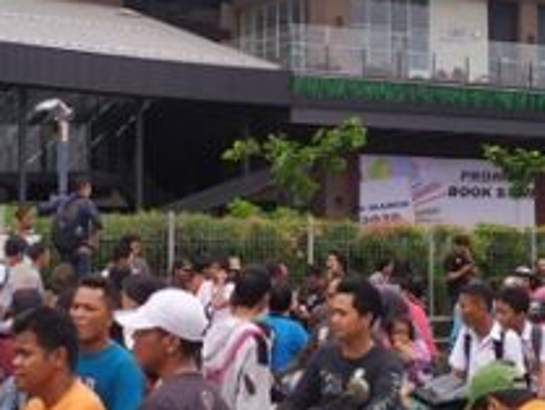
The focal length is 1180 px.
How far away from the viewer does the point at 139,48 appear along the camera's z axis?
85.6 feet

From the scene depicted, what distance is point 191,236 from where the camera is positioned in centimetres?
1803

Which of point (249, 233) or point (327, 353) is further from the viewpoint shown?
point (249, 233)

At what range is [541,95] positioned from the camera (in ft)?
98.0

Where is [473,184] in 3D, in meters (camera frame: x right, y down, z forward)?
(5.13, -0.55, 30.63)

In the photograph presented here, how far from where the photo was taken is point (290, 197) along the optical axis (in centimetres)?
2474

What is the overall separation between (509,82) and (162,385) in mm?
26434

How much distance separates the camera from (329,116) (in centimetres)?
2750

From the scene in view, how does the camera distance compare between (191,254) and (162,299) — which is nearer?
(162,299)

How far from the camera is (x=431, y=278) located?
65.5 ft

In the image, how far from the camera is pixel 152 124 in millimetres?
30335

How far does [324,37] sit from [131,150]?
558 centimetres

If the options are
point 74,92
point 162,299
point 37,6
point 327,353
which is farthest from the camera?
point 37,6

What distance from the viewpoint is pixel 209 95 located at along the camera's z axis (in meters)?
25.8

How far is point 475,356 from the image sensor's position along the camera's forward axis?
7956 millimetres

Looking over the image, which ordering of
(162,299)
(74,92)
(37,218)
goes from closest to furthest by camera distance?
1. (162,299)
2. (37,218)
3. (74,92)

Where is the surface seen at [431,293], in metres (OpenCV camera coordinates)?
(2.65, 1.48, 20.02)

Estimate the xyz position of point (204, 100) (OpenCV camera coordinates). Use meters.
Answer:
(-1.50, -2.30, 25.95)

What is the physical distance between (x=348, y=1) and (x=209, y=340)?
23939 mm

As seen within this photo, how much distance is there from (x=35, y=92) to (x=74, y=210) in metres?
15.2

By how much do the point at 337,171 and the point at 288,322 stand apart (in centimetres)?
1672

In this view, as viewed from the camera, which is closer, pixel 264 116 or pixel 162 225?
pixel 162 225

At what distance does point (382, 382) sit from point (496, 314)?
6.72ft
